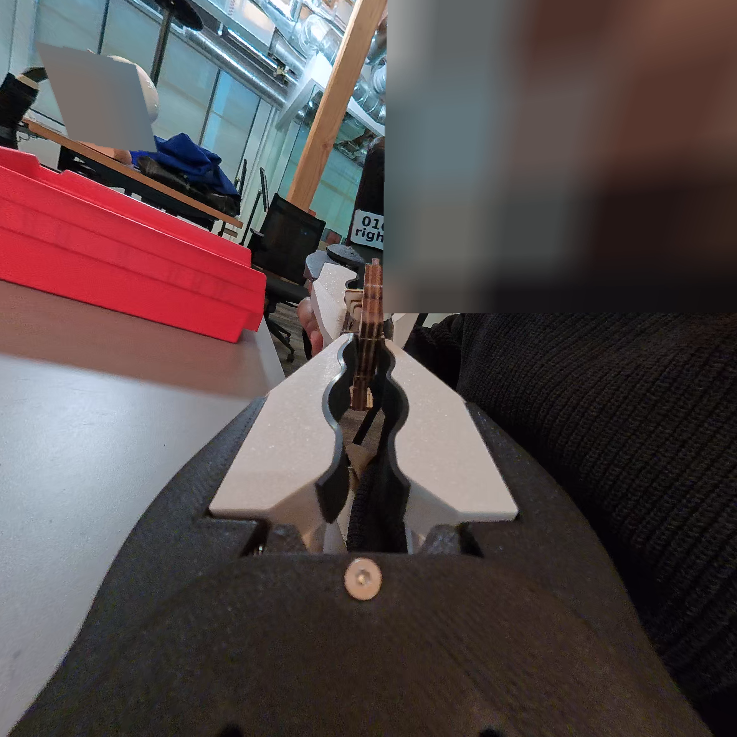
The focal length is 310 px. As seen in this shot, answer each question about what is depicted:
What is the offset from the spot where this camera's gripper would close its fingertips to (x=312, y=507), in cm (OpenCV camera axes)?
(-1.2, 4.5, -8.5)

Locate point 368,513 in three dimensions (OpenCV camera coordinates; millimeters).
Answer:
(0, 139, 298)

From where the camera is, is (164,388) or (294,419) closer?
(294,419)

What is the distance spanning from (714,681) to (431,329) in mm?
374

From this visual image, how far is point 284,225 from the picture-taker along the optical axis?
7.905ft

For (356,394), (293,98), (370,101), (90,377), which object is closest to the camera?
(356,394)

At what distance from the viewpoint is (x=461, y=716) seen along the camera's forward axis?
0.038 metres

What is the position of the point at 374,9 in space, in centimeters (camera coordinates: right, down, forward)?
(4.0, -260.0, 223.7)

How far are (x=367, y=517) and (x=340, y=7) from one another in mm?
4501

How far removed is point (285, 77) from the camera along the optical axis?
4341mm

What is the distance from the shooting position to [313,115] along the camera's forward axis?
4551 millimetres

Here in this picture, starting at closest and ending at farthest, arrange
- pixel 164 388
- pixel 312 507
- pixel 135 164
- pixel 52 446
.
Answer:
pixel 312 507
pixel 52 446
pixel 164 388
pixel 135 164

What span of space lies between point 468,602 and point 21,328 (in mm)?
366

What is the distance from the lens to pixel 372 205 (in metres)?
0.251

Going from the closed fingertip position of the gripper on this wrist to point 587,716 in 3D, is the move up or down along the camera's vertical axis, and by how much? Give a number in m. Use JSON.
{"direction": "down", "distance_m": 0.057}

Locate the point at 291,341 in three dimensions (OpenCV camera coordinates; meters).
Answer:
(-0.681, -0.243, 2.734)

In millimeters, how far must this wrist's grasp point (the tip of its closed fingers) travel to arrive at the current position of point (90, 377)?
228

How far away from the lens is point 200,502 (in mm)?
66

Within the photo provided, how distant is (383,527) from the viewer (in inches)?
10.54

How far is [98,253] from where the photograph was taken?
0.311 metres

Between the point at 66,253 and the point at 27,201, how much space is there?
4.7 cm

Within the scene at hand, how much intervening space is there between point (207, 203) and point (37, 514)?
1.669m

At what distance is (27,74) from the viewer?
110.68 inches

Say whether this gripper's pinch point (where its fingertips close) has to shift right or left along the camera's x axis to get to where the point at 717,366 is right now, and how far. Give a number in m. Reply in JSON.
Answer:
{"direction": "right", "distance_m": 0.166}

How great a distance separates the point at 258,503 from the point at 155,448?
7.21 inches

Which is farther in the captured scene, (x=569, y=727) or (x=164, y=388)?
(x=164, y=388)
